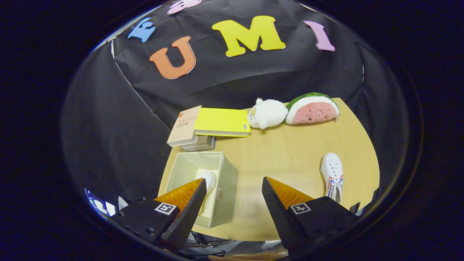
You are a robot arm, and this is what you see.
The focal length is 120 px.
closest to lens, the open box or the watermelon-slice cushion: The open box
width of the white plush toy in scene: 17.8 cm
